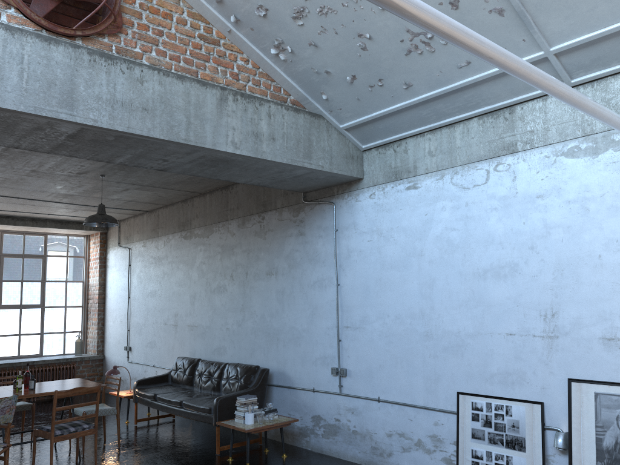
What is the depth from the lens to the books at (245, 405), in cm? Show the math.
Opposite edges: (235, 404), (258, 404)
True span parallel to the image plane ≈ 28.8 cm
Apparent span = 258 − 235 = 23 px
Focal length ≈ 540 px
Distance from the camera = focal length × true span ÷ apparent span = 540 × 28.8 ÷ 23 = 676.2 cm
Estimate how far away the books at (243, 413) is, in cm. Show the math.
Opposite edges: (234, 411), (255, 413)
True span parallel to the image plane ≈ 26.2 cm
Apparent span = √((255 − 234)² + (413 − 411)²) = 21 px
Distance from the camera = focal length × true span ÷ apparent span = 540 × 26.2 ÷ 21 = 673.7 cm
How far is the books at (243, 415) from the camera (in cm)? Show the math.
Opposite edges: (235, 414), (255, 415)
True span parallel to the image plane ≈ 26.1 cm
Apparent span = √((255 − 235)² + (415 − 414)²) = 20 px
Distance from the camera = focal length × true span ÷ apparent span = 540 × 26.1 ÷ 20 = 704.7 cm
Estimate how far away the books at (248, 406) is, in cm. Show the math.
Opposite edges: (236, 407), (258, 406)
True span parallel to the image plane ≈ 28.0 cm
Apparent span = √((258 − 236)² + (407 − 406)²) = 22 px
Distance from the camera = focal length × true span ÷ apparent span = 540 × 28.0 ÷ 22 = 687.3 cm
